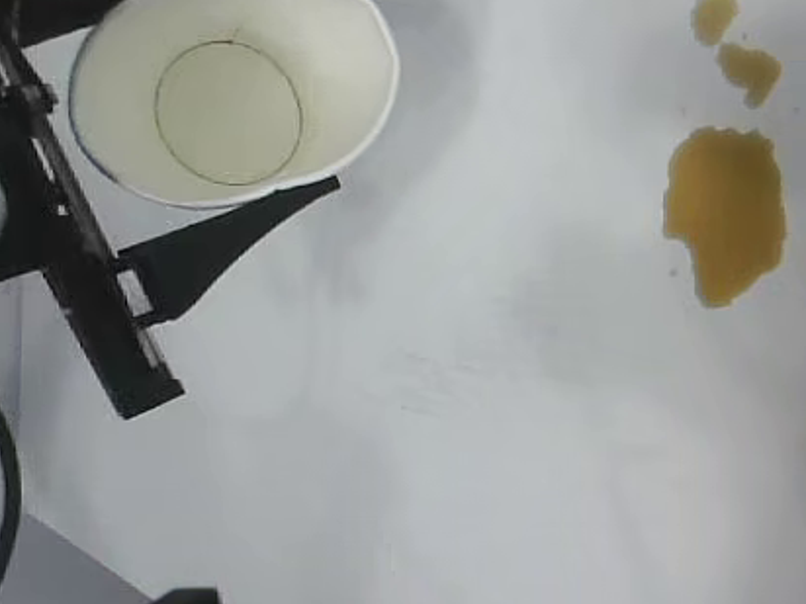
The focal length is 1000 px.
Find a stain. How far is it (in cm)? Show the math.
Location: (722, 204)
Edges: (724, 129), (724, 305)
Size in the image = 305 - 129 = 176 px
Physical size ≈ 6.2 cm
Depth = focal length · physical size / size in the image = 1000 · 6.2 / 176 = 35.2 cm
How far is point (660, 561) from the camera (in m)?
0.379
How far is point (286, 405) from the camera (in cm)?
53.0
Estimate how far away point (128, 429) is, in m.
0.639
